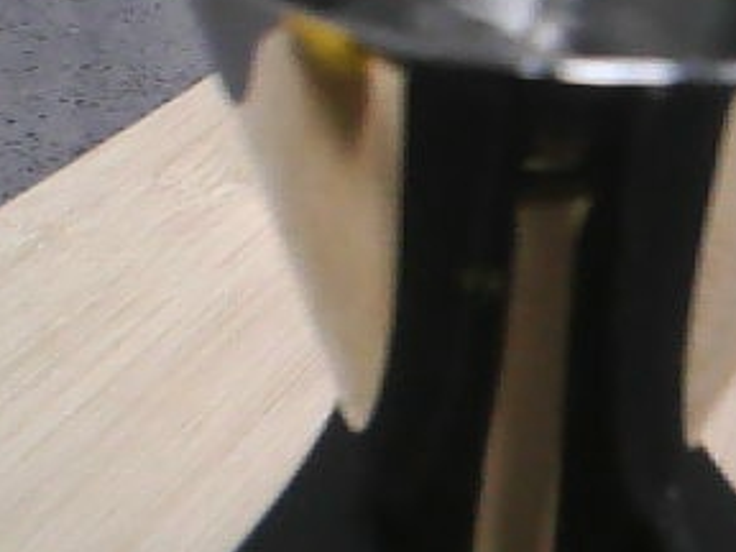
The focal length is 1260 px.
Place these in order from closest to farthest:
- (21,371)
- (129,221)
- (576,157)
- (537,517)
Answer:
1. (576,157)
2. (537,517)
3. (21,371)
4. (129,221)

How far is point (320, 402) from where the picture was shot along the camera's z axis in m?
0.224

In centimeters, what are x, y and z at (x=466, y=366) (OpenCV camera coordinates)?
(0.5, 0.5, 7.1)

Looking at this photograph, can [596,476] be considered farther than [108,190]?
No

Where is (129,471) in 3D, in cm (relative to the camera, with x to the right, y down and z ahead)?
(-3.7, 3.0, 21.0)

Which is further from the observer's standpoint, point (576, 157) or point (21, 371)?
point (21, 371)

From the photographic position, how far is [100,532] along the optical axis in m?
0.200

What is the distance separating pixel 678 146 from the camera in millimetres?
58

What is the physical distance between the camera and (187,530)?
20.0cm

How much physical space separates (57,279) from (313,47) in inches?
7.78

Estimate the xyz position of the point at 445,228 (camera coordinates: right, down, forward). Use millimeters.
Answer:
(4, -2, 64)

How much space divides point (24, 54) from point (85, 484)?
19.0 cm

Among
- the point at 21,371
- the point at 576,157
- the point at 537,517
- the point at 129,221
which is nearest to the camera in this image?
the point at 576,157

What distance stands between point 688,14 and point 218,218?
182 millimetres

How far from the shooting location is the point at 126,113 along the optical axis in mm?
340

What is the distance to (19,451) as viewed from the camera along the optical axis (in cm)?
21.3

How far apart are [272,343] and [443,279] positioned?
0.172 metres

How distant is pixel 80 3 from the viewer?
395mm

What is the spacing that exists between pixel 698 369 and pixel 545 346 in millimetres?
12

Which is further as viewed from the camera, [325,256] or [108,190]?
[108,190]

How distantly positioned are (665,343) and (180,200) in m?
0.213

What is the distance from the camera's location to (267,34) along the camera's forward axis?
63 mm

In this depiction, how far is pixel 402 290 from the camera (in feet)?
0.225
